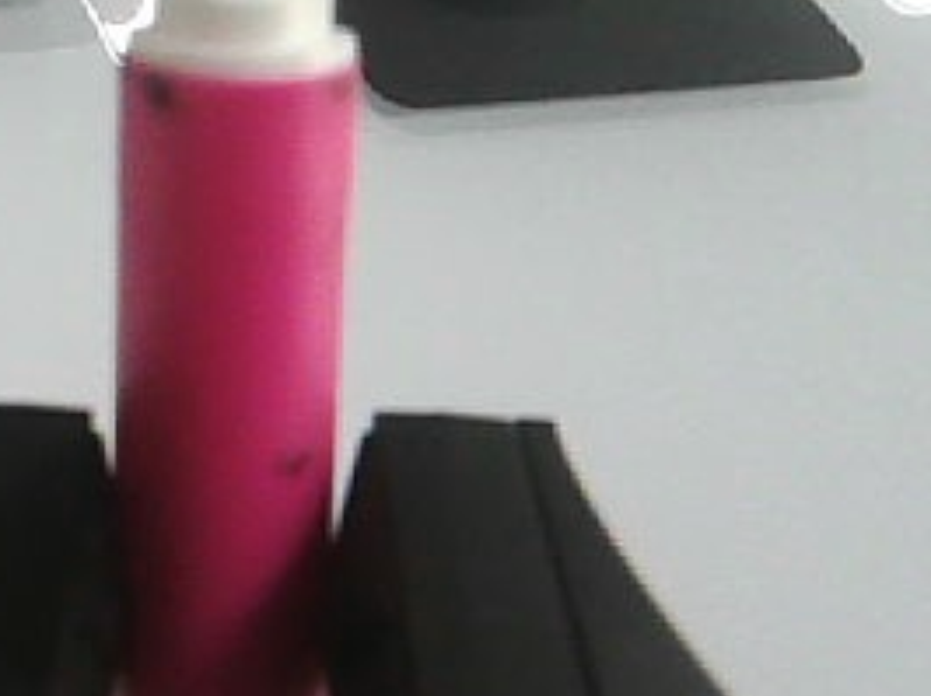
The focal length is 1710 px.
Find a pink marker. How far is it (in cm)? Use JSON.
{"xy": [243, 71], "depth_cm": 9.5}
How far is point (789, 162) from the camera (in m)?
0.446
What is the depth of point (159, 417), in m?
0.102
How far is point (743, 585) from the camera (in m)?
0.337
